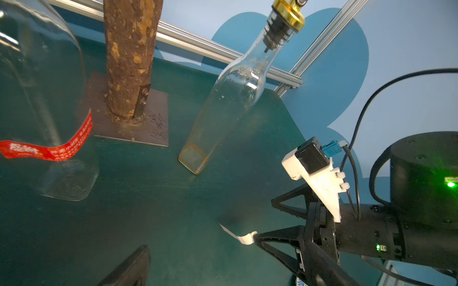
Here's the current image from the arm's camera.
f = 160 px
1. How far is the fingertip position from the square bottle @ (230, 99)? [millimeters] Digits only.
150
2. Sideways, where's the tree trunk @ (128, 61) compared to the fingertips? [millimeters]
left: 127
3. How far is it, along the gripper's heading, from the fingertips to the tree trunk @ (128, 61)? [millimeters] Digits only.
177
